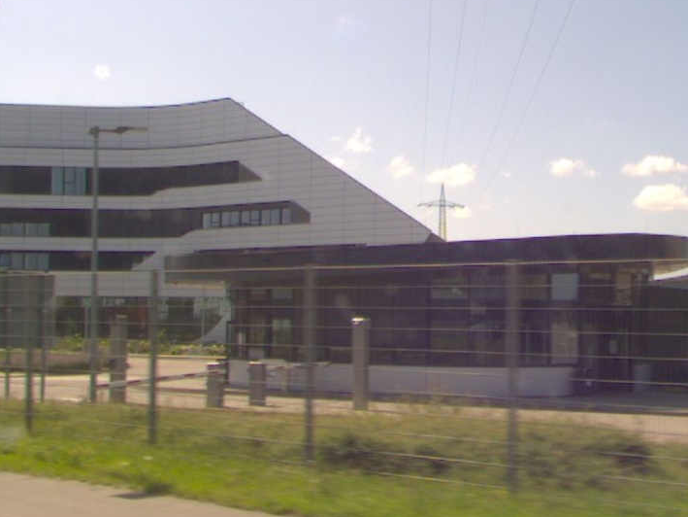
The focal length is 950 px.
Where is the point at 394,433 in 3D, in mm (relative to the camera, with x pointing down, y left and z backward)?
(1867, -585, -10531)

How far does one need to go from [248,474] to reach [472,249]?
798 inches

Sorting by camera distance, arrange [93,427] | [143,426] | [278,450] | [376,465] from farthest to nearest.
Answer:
[93,427], [143,426], [278,450], [376,465]

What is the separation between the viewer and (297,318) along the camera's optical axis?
412 inches

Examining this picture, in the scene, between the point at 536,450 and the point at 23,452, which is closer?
the point at 536,450

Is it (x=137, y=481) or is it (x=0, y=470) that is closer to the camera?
(x=137, y=481)

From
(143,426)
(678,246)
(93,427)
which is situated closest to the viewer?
(143,426)

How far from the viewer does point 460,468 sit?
32.0ft

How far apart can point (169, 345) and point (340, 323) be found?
2648mm

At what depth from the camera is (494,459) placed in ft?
32.4

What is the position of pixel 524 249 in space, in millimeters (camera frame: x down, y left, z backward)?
(-271, -5478, -28186)

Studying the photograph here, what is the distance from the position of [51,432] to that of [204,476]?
466cm

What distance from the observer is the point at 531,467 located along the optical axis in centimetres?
960

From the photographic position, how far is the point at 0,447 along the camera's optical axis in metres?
11.4

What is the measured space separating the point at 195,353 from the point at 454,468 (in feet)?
11.2

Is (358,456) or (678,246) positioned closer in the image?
(358,456)

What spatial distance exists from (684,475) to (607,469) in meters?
2.02

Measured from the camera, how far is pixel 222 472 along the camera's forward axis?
961 centimetres

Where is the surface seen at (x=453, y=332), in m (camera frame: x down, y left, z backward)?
(0.69, -1.08, -9.08)

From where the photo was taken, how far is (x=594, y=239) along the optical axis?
27.9m

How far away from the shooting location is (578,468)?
31.8ft

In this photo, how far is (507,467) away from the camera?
31.3 feet

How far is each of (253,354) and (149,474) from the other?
70.4 inches
